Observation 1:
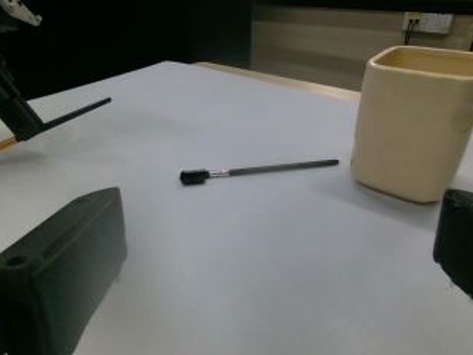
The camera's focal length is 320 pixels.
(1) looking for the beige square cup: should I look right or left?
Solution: right
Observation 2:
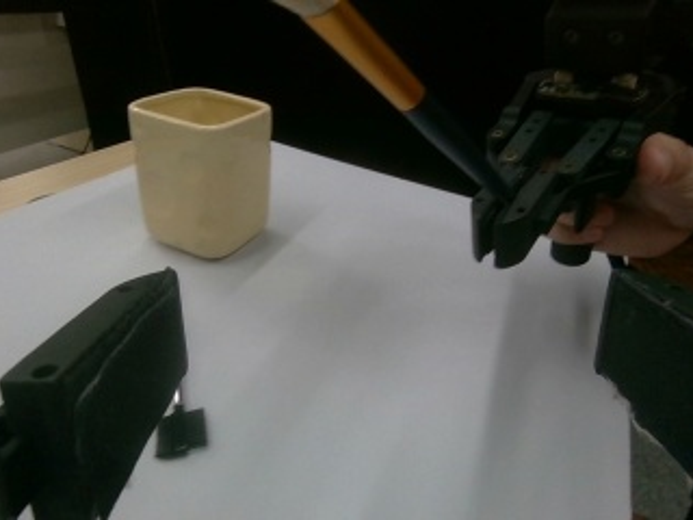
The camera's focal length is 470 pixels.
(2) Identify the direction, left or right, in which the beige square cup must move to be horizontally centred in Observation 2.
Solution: right
